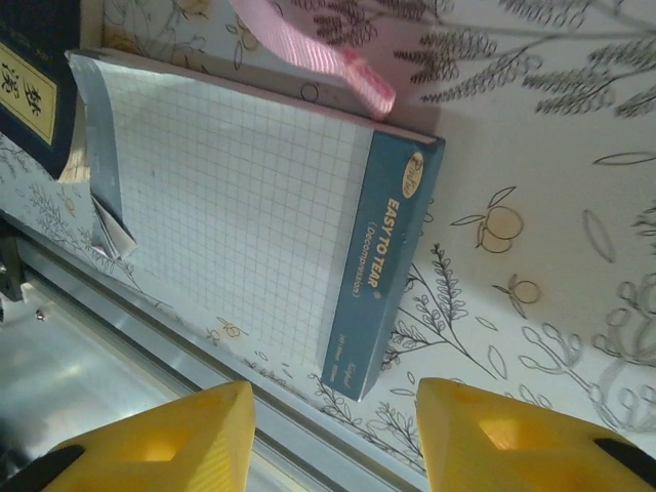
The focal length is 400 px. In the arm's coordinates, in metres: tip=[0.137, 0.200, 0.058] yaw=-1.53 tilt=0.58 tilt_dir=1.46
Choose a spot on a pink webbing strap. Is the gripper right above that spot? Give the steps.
Pink webbing strap: pixel (318, 51)
Going straight down, the gripper lands at: (413, 310)
Error right in the picture ~ -0.024 m
Error up in the picture ~ 0.077 m
Picture right, in the arm's axes = (cos(yaw), sin(yaw)) = (cos(-1.53), sin(-1.53)) = (0.041, -0.999)
Picture up, in the arm's axes = (-sin(yaw), cos(yaw)) = (0.999, 0.041)
Move = error right * picture right + error up * picture up = -0.024 * (0.041, -0.999) + 0.077 * (0.999, 0.041) = (0.076, 0.027) m
Target = tip + move = (0.137, 0.200) + (0.076, 0.027) = (0.213, 0.227) m
Distance to move = sqrt(0.076**2 + 0.027**2) = 0.081 m
Lined up (within 0.02 m)? 0.081 >= 0.02, so no
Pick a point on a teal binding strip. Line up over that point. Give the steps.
Teal binding strip: pixel (384, 267)
Going straight down, the gripper lands at: (413, 310)
Error right in the picture ~ -0.004 m
Error up in the picture ~ 0.020 m
Picture right, in the arm's axes = (cos(yaw), sin(yaw)) = (cos(-1.53), sin(-1.53)) = (0.041, -0.999)
Picture up, in the arm's axes = (-sin(yaw), cos(yaw)) = (0.999, 0.041)
Move = error right * picture right + error up * picture up = -0.004 * (0.041, -0.999) + 0.020 * (0.999, 0.041) = (0.020, 0.005) m
Target = tip + move = (0.137, 0.200) + (0.020, 0.005) = (0.157, 0.205) m
Distance to move = sqrt(0.020**2 + 0.005**2) = 0.021 m
Lined up to begin with (within 0.02 m)? 0.021 >= 0.02, so no
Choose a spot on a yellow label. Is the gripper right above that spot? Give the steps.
Yellow label: pixel (31, 72)
Going straight down, the gripper lands at: (413, 310)
Error right in the picture ~ -0.184 m
Error up in the picture ~ 0.080 m
Picture right, in the arm's axes = (cos(yaw), sin(yaw)) = (cos(-1.53), sin(-1.53)) = (0.041, -0.999)
Picture up, in the arm's axes = (-sin(yaw), cos(yaw)) = (0.999, 0.041)
Move = error right * picture right + error up * picture up = -0.184 * (0.041, -0.999) + 0.080 * (0.999, 0.041) = (0.072, 0.187) m
Target = tip + move = (0.137, 0.200) + (0.072, 0.187) = (0.209, 0.387) m
Distance to move = sqrt(0.072**2 + 0.187**2) = 0.200 m
Lined up (within 0.02 m)? 0.200 >= 0.02, so no
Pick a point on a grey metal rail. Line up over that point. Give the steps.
Grey metal rail: pixel (125, 334)
Going straight down, the gripper lands at: (413, 310)
Error right in the picture ~ -0.191 m
Error up in the picture ~ -0.075 m
Picture right, in the arm's axes = (cos(yaw), sin(yaw)) = (cos(-1.53), sin(-1.53)) = (0.041, -0.999)
Picture up, in the arm's axes = (-sin(yaw), cos(yaw)) = (0.999, 0.041)
Move = error right * picture right + error up * picture up = -0.191 * (0.041, -0.999) + (-0.075) * (0.999, 0.041) = (-0.083, 0.188) m
Target = tip + move = (0.137, 0.200) + (-0.083, 0.188) = (0.054, 0.388) m
Distance to move = sqrt((-0.083)**2 + 0.188**2) = 0.206 m
Lined up to begin with (within 0.02 m)? 0.206 >= 0.02, so no
